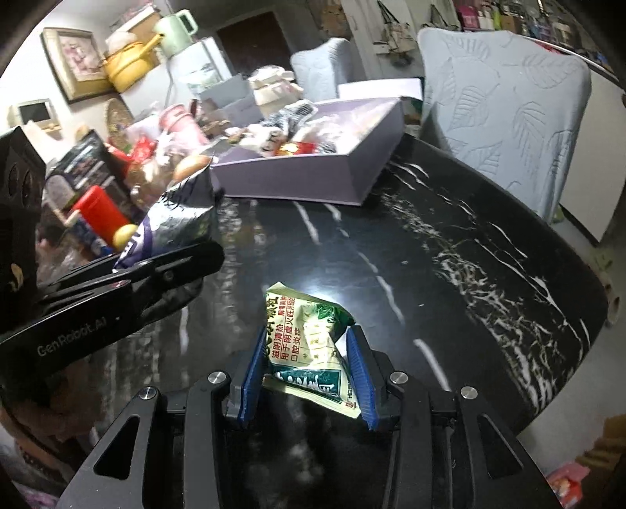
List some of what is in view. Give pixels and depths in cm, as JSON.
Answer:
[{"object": "bench", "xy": [450, 273], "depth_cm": 15.5}]

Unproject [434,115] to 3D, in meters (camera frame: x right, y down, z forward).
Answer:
(0.306, -0.369, 0.442)

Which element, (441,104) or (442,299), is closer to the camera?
(442,299)

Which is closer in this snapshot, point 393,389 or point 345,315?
point 393,389

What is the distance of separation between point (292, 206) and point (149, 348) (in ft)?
0.74

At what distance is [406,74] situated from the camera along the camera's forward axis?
145.9cm

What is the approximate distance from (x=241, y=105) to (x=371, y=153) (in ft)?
1.93

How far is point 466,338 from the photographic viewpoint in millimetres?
123

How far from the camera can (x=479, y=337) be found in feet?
0.39

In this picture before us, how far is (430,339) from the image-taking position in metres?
0.13

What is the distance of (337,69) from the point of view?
45.5cm

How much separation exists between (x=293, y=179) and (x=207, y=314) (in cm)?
16.5

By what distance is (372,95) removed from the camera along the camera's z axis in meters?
0.47

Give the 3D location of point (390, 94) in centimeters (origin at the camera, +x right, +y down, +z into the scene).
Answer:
(19.5, -41.4, 44.3)

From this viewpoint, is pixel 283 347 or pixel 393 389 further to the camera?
pixel 283 347

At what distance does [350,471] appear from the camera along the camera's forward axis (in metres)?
0.10

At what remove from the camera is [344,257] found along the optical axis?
198mm

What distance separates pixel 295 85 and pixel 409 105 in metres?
1.87
